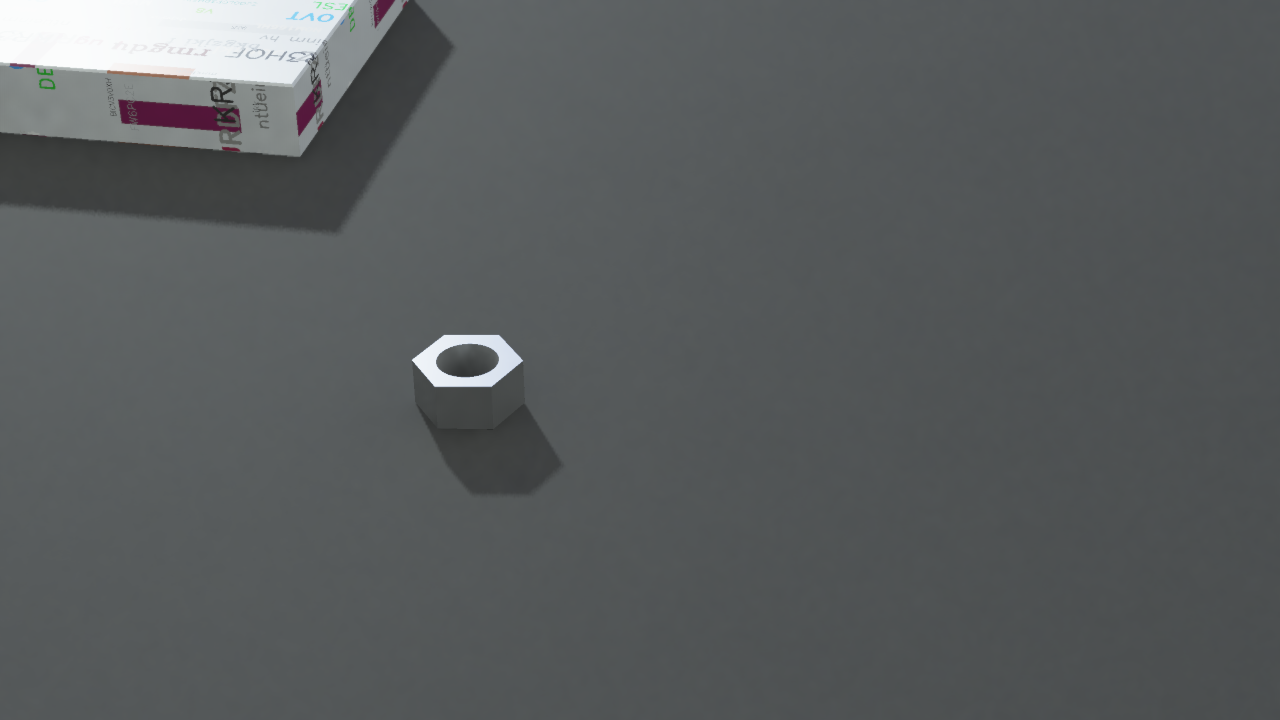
Comparing how far pixel [879, 594] and pixel [370, 44] are from the camera, the farther is pixel [370, 44].
The range from the camera to the nut at [468, 381] is 593 mm.
Of pixel [1099, 31] and pixel [589, 398], the more distant from the viewpoint is pixel [1099, 31].
The camera sees pixel [151, 8] at a depth of 770 mm.
Pixel [305, 118] appears at a camera distance of 733 mm.
Along the camera's viewing axis, pixel [245, 547] is 555 mm out.
